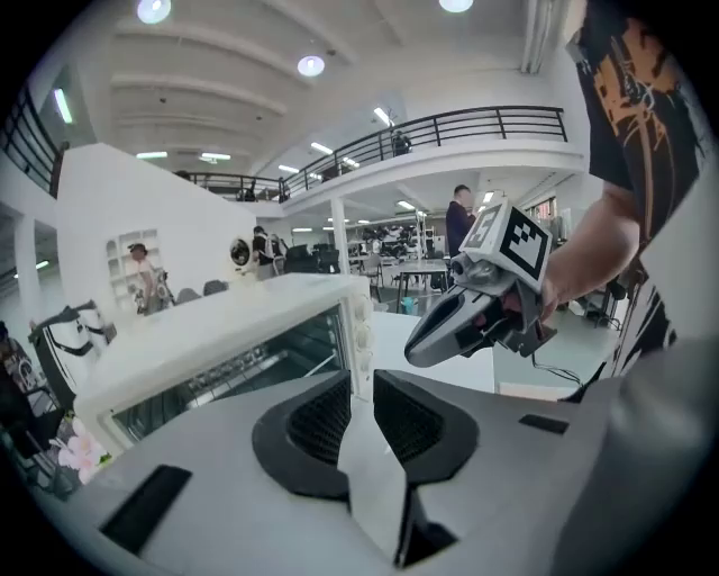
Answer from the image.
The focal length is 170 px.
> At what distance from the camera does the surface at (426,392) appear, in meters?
0.073 meters.
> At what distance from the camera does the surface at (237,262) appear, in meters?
3.017 meters.
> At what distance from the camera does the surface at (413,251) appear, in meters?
3.558 meters.
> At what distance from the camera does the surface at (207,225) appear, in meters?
2.438 meters.
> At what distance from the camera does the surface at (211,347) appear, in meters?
0.121 meters.
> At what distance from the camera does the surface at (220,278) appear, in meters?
2.732 meters.
